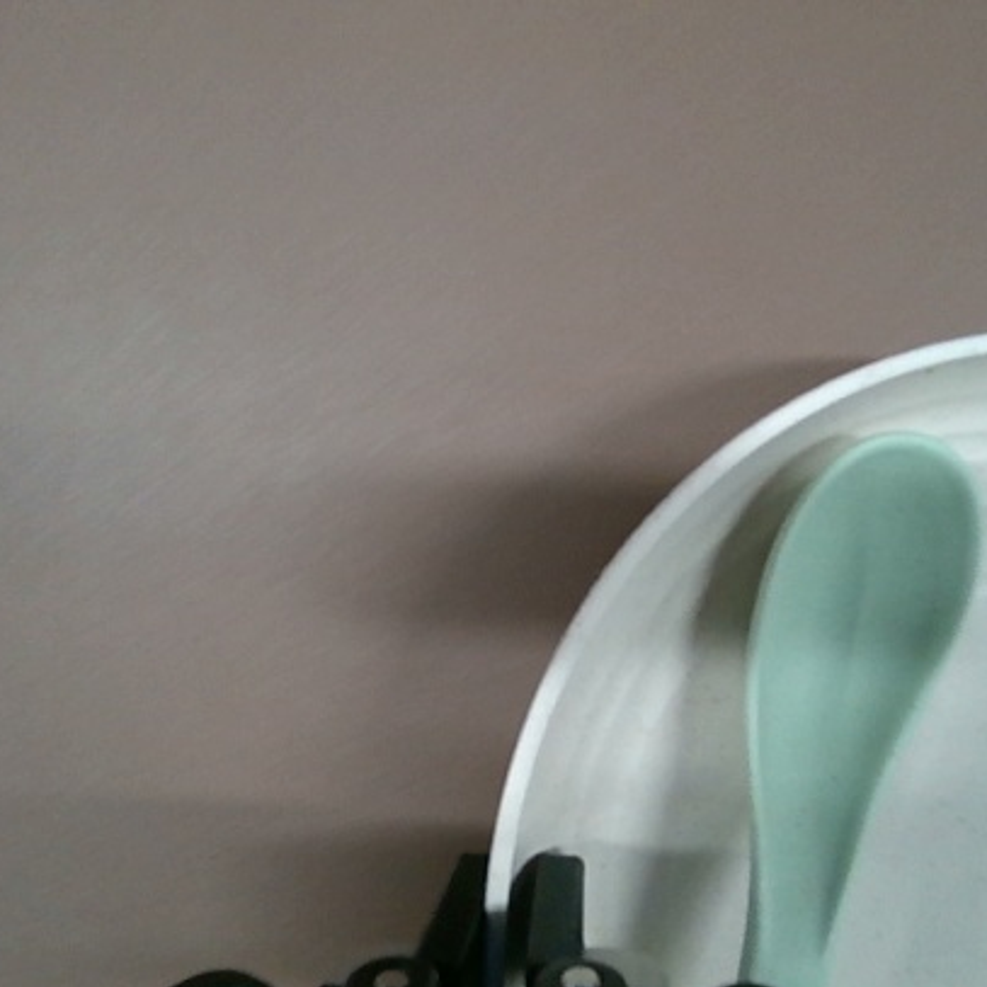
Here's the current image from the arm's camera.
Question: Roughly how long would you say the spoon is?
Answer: ~8.5 cm

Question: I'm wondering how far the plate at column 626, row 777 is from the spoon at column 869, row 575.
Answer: ~5.3 cm

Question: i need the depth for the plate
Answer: ~15.7 cm

